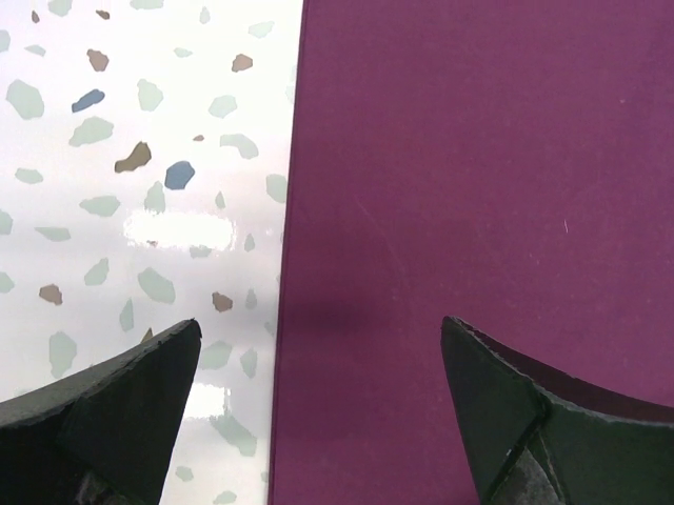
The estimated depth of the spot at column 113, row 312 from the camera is 196 mm.
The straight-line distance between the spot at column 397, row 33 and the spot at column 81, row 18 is 152 mm.
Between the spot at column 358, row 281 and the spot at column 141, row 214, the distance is 111 mm.
